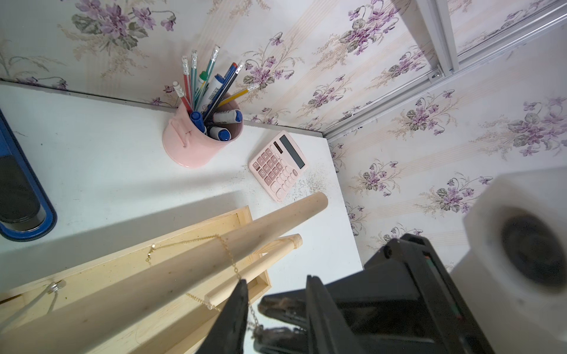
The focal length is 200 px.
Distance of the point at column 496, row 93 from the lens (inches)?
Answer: Maybe 19.3 in.
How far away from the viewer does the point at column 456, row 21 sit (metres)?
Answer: Roughly 0.402 m from the viewpoint.
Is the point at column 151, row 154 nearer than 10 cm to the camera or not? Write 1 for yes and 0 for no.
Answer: 0
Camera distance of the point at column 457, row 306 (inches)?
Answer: Depth: 3.8 in.
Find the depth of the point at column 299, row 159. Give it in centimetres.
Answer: Close to 54.1 cm.
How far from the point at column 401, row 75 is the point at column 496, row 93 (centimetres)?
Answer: It comes to 21.9 cm.
